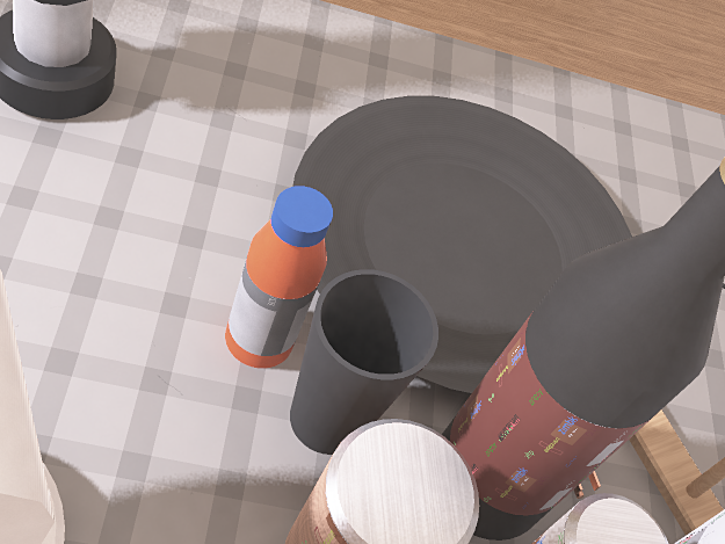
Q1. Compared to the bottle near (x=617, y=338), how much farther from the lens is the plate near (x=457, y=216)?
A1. That's about 28.6 cm.

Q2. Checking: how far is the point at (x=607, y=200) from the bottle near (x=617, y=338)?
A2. ~33.4 cm

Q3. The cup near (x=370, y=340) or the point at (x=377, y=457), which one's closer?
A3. Closer: the point at (x=377, y=457)

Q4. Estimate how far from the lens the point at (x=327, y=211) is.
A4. Approximately 50.0 cm.

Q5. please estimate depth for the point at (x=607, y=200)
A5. Estimated at 72.4 cm.

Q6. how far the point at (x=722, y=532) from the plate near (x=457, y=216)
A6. 30.7 cm or so.

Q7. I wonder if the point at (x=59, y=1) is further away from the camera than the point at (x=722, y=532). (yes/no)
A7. Yes.

